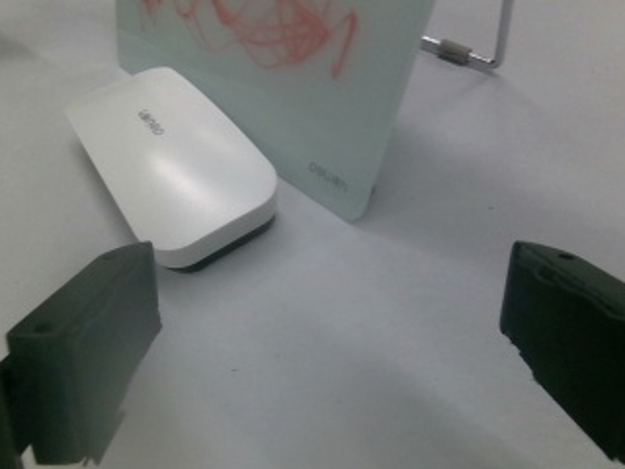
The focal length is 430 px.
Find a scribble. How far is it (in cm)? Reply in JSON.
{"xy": [282, 30], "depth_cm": 17.5}
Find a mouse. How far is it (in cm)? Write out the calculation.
Position in the image: (188, 172)
Edge pixels: (113, 199), (237, 125)
Apparent size = √((237 - 113)² + (199 - 125)²) = 144 px
Physical size ≈ 6.1 cm
Distance from the camera = focal length · physical size / apparent size = 430 · 6.1 / 144 = 18.2 cm
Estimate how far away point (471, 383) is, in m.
0.14
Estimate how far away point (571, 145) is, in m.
0.20
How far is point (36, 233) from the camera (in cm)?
19.7
